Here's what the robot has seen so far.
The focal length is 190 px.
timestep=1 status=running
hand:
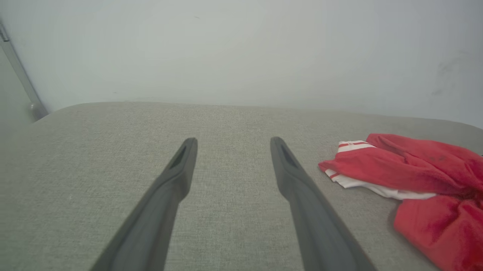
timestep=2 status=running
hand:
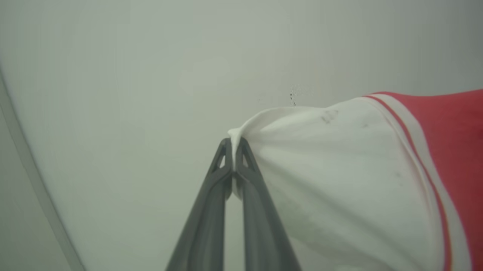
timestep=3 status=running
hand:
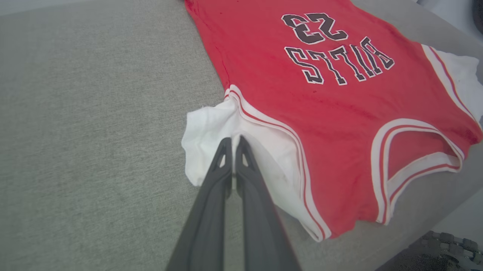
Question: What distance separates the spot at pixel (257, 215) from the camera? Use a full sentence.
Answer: The depth of the spot at pixel (257, 215) is 6.2 cm.

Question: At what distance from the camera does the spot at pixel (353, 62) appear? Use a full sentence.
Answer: The camera sees the spot at pixel (353, 62) at a depth of 24.8 cm.

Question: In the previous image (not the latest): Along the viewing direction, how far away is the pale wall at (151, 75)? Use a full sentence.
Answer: The pale wall at (151, 75) sits 50.6 cm from the camera.

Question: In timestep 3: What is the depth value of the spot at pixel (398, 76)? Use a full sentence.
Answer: The z-distance from the camera to the spot at pixel (398, 76) is 24.6 cm.

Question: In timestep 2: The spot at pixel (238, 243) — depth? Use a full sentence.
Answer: The spot at pixel (238, 243) has a depth from the camera of 51.7 cm.

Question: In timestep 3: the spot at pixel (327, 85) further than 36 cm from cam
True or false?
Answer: false

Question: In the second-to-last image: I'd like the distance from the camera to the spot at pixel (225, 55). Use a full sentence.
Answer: The image puts the spot at pixel (225, 55) at a depth of 51.0 cm.

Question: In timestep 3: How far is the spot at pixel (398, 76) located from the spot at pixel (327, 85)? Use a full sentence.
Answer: Between the spot at pixel (398, 76) and the spot at pixel (327, 85), the distance is 12.0 cm.

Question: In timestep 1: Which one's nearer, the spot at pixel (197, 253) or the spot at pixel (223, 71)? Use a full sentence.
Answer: Of the spot at pixel (197, 253) and the spot at pixel (223, 71), nearest the camera position is the spot at pixel (197, 253).

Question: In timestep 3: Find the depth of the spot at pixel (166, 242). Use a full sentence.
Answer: Measured from the camera, the spot at pixel (166, 242) is 13.5 cm away.

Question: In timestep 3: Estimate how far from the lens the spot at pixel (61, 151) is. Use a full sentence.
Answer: The camera sees the spot at pixel (61, 151) at a depth of 15.1 cm.

